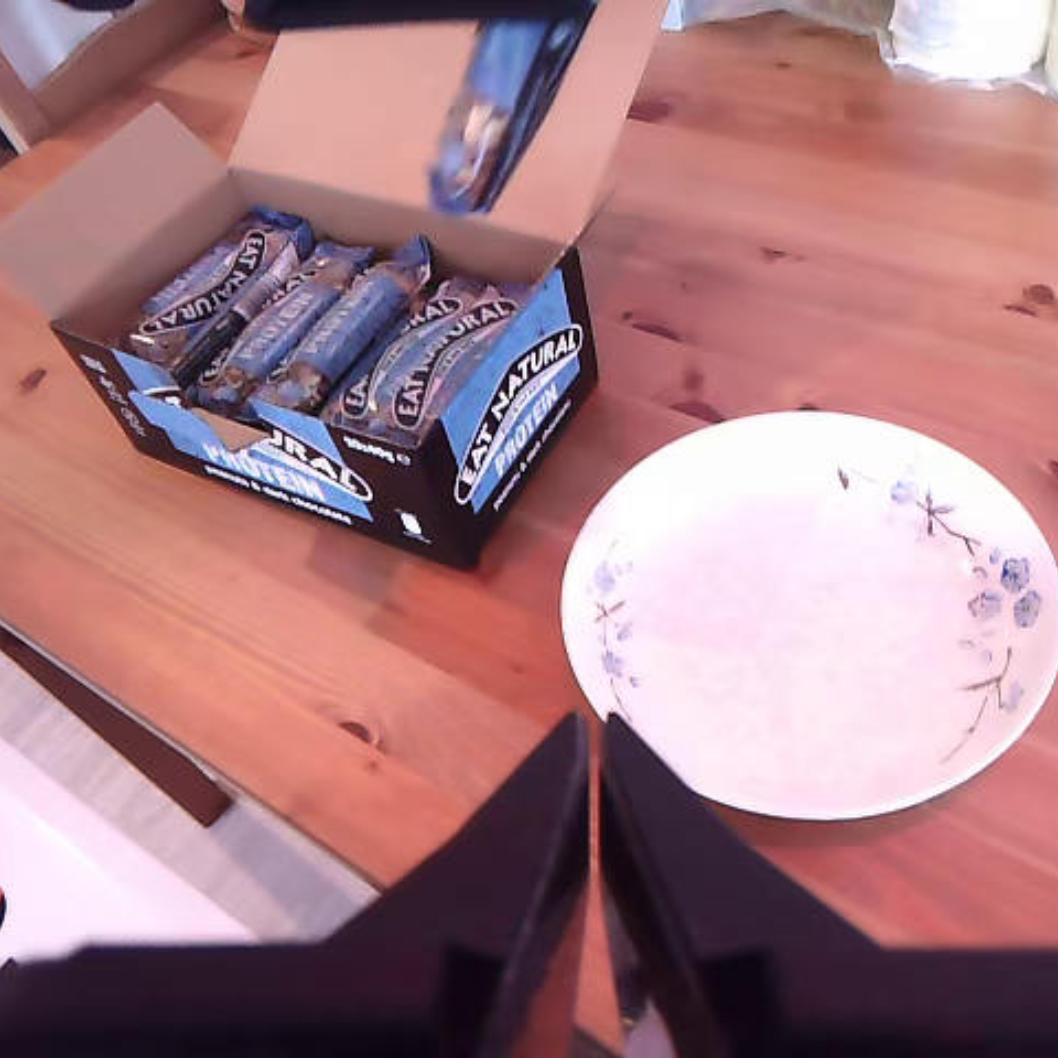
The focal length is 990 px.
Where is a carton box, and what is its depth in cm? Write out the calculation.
Pixel: (344, 122)
Edge pixels: (44, 190), (582, 287)
Size in the image = √((582 − 44)² + (287 − 190)²) = 547 px
Real size ≈ 28.4 cm
Depth = focal length × real size / size in the image = 990 × 28.4 / 547 = 51.4 cm
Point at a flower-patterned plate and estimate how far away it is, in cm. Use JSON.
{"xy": [814, 600], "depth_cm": 42.8}
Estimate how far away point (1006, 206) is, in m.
0.585
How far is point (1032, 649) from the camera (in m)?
0.375
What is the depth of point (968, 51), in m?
0.652
